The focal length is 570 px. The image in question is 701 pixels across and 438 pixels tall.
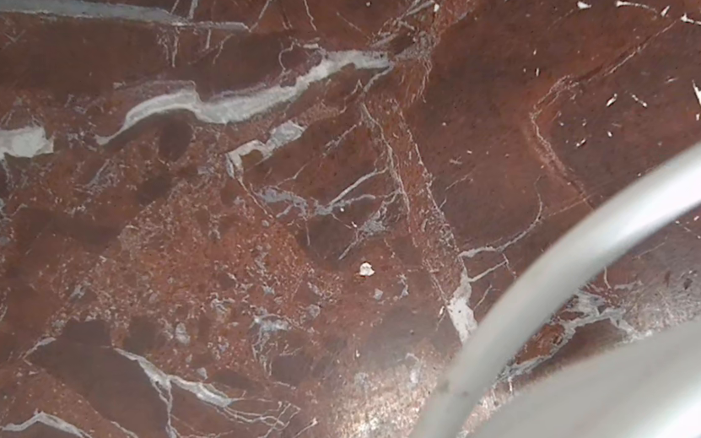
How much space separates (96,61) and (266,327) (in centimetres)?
12.5

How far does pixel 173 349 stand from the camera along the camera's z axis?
0.262 meters

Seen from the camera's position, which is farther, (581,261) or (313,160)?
(313,160)

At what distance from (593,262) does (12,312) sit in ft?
0.887

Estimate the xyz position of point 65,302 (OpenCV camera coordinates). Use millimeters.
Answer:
(-124, 36, 262)

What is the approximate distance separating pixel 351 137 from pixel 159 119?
8.1 centimetres

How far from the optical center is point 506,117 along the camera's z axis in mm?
249

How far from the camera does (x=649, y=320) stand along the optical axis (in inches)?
9.97

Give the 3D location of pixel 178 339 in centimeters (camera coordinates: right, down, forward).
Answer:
(-7.6, 5.2, 26.2)

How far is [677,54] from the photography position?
0.245 m

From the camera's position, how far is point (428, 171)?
9.93 inches

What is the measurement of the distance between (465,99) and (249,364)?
5.80 inches

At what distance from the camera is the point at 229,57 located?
0.827ft

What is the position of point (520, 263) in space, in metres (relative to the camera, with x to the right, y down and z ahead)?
(0.079, 0.020, 0.254)

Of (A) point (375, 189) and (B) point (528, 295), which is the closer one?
(B) point (528, 295)

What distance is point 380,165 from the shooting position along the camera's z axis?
0.253 meters

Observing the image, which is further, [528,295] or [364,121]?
[364,121]

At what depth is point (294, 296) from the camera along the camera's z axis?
25.9cm

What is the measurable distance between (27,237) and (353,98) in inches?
5.98

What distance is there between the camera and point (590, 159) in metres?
0.249

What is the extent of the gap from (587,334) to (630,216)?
0.717ft
